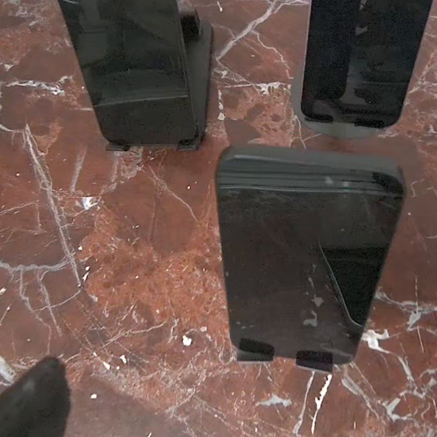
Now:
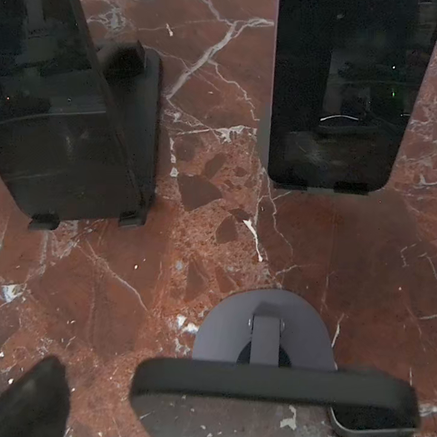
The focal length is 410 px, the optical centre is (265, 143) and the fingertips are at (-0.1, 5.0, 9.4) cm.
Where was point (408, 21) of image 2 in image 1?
out of view
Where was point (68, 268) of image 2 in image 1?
[134, 186]
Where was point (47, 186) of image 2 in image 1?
[124, 116]
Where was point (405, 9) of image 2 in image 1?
out of view
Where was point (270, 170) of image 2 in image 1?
[301, 113]
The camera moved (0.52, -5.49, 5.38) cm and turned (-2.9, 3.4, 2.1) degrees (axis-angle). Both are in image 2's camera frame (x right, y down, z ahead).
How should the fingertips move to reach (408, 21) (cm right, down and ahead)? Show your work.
Same point in image 1: out of view, so can't triangulate
Depth ≈ 17.2 cm
Right of the camera ≈ 6.0 cm
Down from the camera ≈ -4.8 cm
Offset = (right, down, depth) − fingertips = (6.0, -4.8, 17.2) − (-0.1, 5.0, 9.4) = (6.1, -9.8, 7.8) cm
Would closing now pinch that exact spot? no
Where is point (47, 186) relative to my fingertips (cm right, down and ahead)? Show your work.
Same point in image 1: (124, 116)
Lens distortion: small
Corrected for the turn = (124, 116) rotated by (2.9, -3.4, -2.1) degrees = (94, 100)
Parallax in y = 100 − 186 = -86 px
Pixels from centre = 100 − 143 = -43 px
Depth = (focal length × move down − pixels from centre × move ahead) ÷ parallax = (410 × (-5.49) − (-43) × 5.38) ÷ (-86) = (-2250.9 − (-231.34)) ÷ (-86) = -2019.56 ÷ (-86) = 23.5 cm
Right of the camera ≈ -12.5 cm
Down from the camera ≈ 2.3 cm
Offset = (right, down, depth) − fingertips = (-12.5, 2.3, 23.5) − (-0.1, 5.0, 9.4) = (-12.4, -2.7, 14.1) cm
Would closing now pinch that exact spot? no
